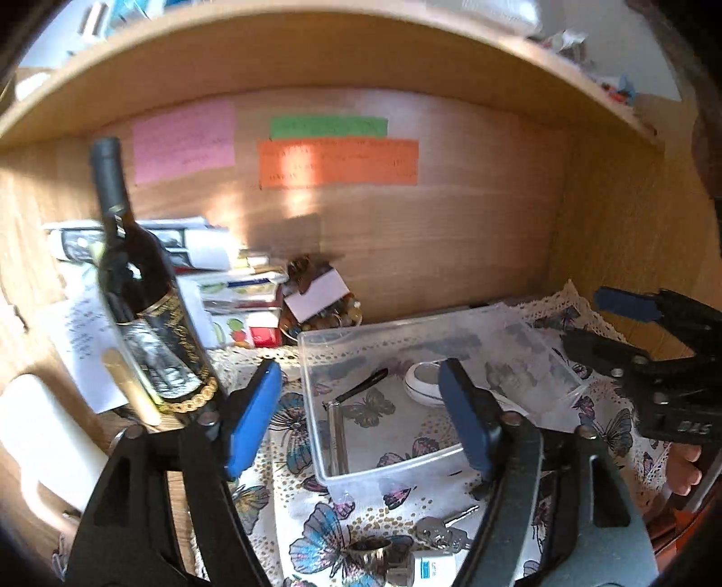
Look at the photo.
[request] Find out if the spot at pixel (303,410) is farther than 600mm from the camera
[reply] No
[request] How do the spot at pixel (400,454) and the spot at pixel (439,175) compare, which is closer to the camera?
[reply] spot at pixel (400,454)
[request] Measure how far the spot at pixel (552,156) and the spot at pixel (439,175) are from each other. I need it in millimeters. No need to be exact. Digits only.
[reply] 247
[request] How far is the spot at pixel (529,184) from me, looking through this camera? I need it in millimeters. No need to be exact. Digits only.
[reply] 390
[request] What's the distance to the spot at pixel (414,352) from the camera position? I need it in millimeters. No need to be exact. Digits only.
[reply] 353
